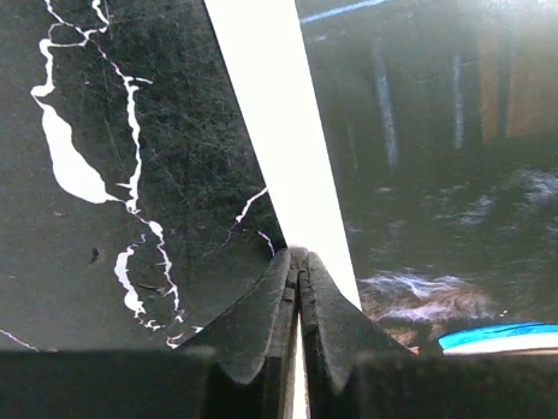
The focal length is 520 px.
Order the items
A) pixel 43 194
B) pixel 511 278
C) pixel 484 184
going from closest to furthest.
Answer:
pixel 43 194
pixel 484 184
pixel 511 278

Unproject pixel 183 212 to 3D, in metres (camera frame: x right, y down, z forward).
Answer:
(-0.023, 0.001, 0.127)

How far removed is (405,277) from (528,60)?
0.242 ft

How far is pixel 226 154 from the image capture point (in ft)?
0.390

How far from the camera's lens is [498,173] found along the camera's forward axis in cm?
13.8

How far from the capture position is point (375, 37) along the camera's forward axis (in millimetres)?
106

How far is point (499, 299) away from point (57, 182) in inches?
5.47

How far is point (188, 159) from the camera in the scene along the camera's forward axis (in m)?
0.117

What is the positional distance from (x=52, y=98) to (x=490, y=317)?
0.150m

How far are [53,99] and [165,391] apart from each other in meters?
0.083

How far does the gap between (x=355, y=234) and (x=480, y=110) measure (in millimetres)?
47

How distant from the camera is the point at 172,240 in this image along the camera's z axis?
133mm

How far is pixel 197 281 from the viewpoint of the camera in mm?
146

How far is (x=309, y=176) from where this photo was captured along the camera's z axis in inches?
5.04

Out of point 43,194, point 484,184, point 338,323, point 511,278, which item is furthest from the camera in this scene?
point 511,278

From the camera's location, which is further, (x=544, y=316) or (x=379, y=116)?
(x=544, y=316)

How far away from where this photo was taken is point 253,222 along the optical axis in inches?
5.32

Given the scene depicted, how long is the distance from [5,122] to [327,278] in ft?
0.235

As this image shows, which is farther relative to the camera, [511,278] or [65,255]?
[511,278]

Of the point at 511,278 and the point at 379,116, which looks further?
the point at 511,278

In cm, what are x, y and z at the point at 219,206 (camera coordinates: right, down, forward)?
(-1.4, -0.1, 12.9)

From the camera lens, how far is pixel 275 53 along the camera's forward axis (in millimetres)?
104

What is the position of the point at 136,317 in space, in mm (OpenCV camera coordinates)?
(-40, 30, 149)
